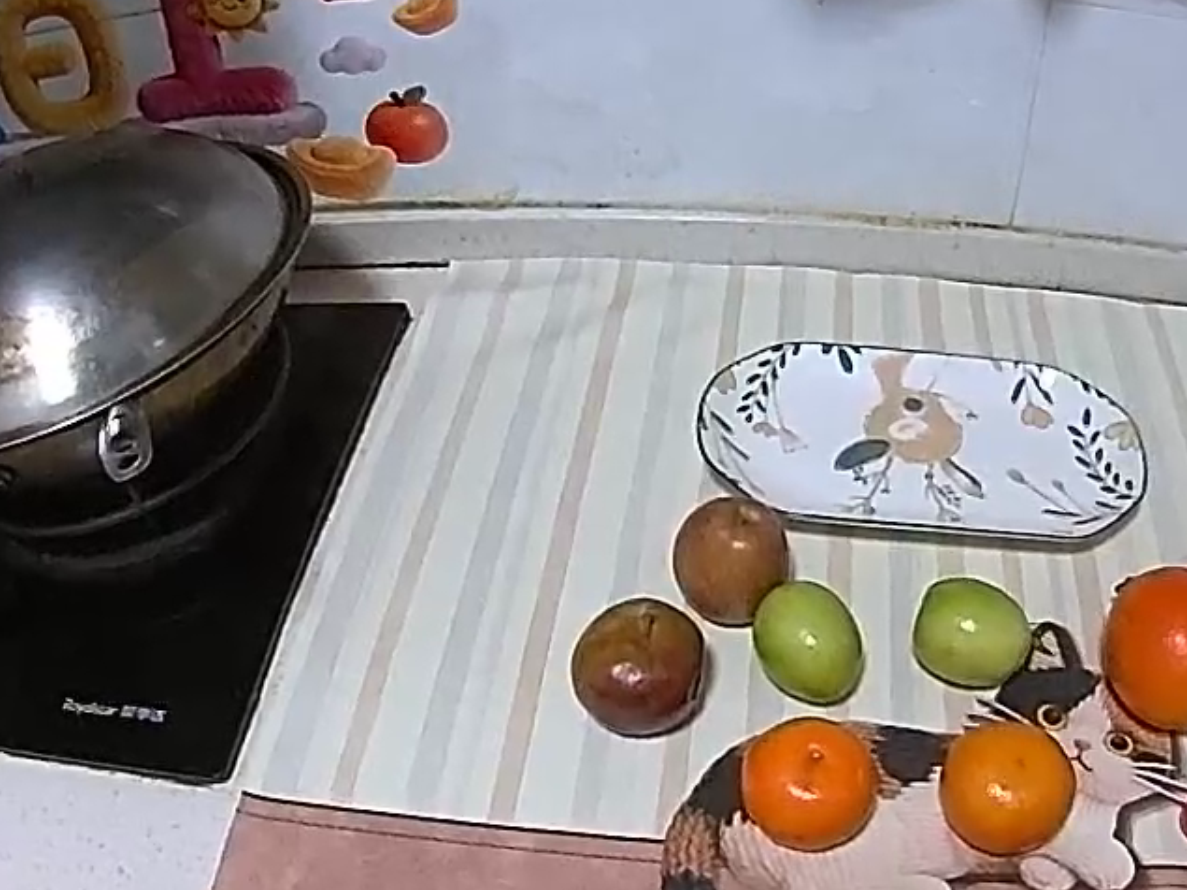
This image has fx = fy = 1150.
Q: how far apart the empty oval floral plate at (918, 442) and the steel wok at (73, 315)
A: 50.6 cm
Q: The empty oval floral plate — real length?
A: 28.7 cm
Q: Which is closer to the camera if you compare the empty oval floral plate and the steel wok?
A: the steel wok
